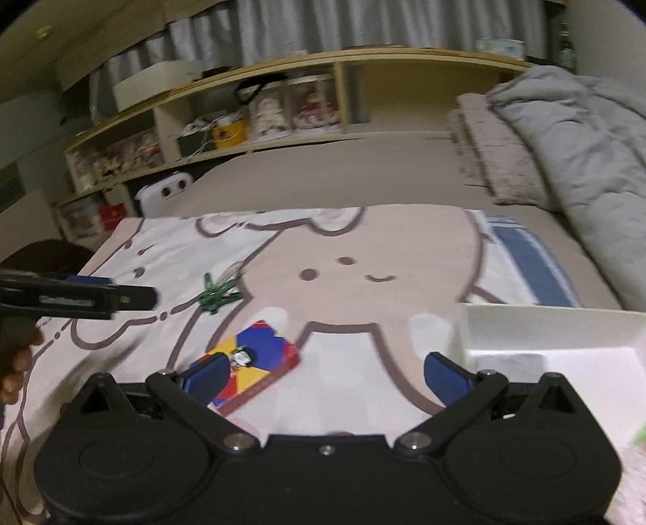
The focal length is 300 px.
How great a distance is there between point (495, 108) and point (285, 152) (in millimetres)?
621

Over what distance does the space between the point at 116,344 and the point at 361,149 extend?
0.767 metres

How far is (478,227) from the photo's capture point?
1.279 ft

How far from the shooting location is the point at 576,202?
368 millimetres

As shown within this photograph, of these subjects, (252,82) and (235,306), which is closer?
(235,306)

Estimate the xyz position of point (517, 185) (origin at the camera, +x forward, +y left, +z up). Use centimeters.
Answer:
(50.6, -38.3, 19.4)

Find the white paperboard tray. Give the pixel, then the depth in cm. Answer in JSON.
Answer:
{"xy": [544, 327], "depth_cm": 21.8}

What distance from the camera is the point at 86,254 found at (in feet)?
2.824

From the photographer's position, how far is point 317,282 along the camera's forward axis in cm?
35.6

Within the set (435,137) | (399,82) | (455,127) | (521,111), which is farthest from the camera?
(399,82)

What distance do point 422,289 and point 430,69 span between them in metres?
1.038

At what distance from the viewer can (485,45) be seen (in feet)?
2.334

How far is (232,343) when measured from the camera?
0.272 meters

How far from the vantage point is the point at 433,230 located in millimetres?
401

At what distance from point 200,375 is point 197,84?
1.078 m

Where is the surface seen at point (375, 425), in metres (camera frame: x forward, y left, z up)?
(0.213, -0.035, -0.112)

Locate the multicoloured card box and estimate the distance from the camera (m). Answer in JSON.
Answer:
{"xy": [254, 363], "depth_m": 0.253}

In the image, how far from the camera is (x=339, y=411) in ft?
0.744

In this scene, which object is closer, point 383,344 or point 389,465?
point 389,465
